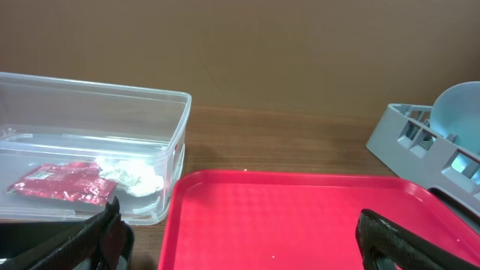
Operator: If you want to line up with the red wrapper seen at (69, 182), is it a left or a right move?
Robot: left
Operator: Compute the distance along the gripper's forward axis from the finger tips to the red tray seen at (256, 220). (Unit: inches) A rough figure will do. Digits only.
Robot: 6
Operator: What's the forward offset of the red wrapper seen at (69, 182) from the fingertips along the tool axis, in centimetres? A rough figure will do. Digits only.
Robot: 16
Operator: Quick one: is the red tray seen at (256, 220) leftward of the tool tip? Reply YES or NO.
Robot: NO.
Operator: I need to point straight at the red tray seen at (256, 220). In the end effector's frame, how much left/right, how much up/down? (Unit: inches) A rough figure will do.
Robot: right: 1 / down: 6
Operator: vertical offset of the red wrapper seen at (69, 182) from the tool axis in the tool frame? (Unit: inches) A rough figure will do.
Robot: down: 4
